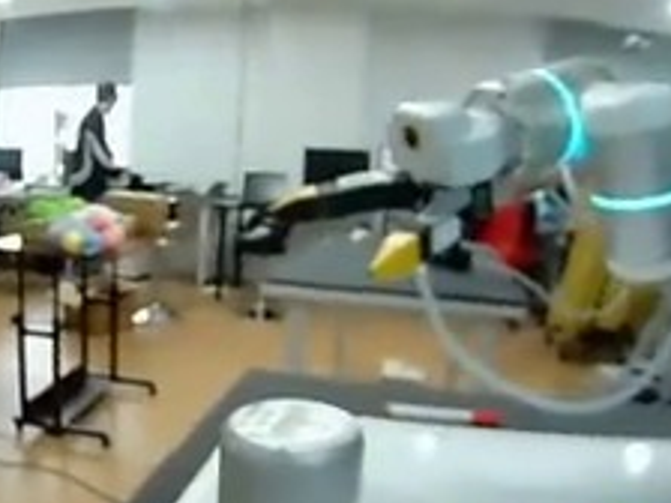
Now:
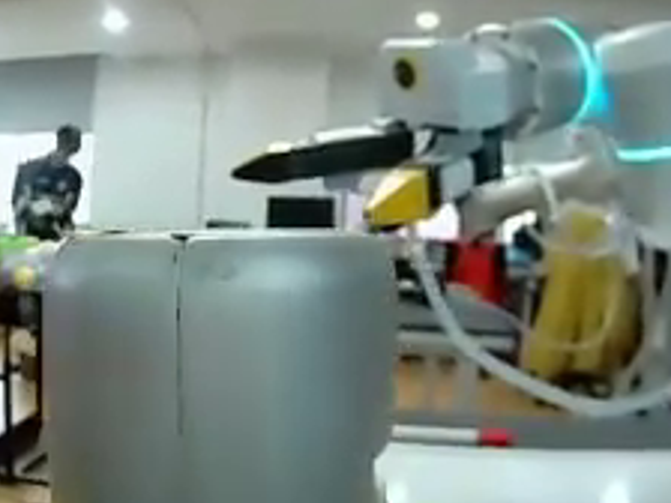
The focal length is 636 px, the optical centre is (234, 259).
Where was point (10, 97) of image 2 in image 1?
[48, 50]
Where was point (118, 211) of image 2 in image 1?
[157, 157]
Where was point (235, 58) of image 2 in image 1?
[273, 11]
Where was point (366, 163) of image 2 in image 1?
[379, 204]
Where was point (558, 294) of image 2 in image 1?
[581, 263]
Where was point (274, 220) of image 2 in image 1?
[311, 172]
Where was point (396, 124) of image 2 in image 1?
[403, 173]
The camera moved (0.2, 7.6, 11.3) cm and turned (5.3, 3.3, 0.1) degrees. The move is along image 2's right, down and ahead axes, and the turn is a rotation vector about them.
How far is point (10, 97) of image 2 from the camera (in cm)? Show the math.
In image 1: (48, 50)
Lens distortion: too large to triangulate
Depth by eye ≈ 512.6 cm
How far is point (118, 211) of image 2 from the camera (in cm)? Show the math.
In image 1: (157, 157)
Lens distortion: small
Without the rotation = (157, 157) rotated by (-5.3, -3.3, -0.1) degrees = (120, 216)
Shift in y = 216 - 211 = 5 px, too small to triangulate
Depth by eye ≈ 494.7 cm
